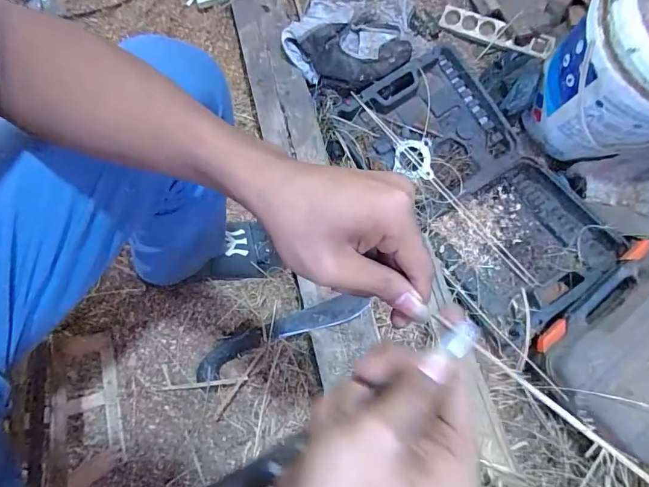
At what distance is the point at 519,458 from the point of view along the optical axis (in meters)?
0.730

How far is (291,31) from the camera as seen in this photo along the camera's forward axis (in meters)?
0.841

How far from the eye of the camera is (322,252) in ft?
0.768

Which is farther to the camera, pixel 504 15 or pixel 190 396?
pixel 504 15

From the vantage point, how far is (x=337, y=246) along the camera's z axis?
232 millimetres

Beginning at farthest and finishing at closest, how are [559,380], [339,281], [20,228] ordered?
[559,380], [20,228], [339,281]

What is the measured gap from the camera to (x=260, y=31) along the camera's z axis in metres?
0.907

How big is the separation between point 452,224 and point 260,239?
39.2 cm

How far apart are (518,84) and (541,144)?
0.552 feet

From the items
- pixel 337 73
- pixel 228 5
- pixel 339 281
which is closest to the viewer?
pixel 339 281

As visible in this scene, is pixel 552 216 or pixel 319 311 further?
pixel 552 216

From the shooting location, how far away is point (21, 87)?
273 millimetres

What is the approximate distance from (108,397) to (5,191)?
0.496 m

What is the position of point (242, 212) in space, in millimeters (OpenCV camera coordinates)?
(-171, -65, 853)

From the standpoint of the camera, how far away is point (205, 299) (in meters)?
0.765

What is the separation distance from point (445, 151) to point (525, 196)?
0.191 m

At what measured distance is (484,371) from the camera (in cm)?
77.0

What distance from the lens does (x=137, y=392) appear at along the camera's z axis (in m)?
0.728

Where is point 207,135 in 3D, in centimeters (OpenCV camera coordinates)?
(-7.5, -6.9, 26.4)

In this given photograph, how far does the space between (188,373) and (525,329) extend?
611 millimetres

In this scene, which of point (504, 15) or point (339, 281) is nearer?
point (339, 281)

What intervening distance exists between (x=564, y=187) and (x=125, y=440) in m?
0.958

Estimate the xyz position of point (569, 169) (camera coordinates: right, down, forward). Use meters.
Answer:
(0.556, -0.169, 0.931)
